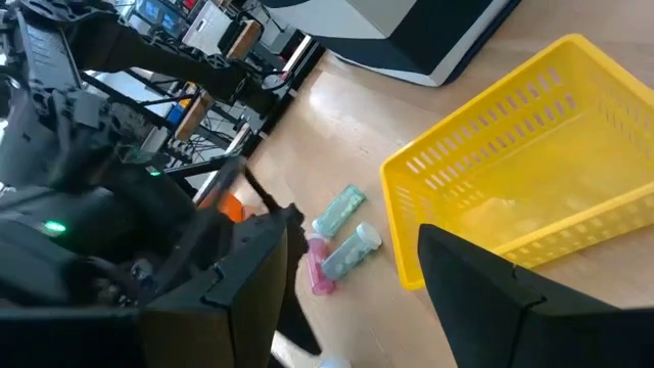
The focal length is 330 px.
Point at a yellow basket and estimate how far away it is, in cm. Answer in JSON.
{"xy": [525, 175], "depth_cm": 23.8}
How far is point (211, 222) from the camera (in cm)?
21.9
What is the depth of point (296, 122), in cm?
61.2
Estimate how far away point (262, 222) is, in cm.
21.4
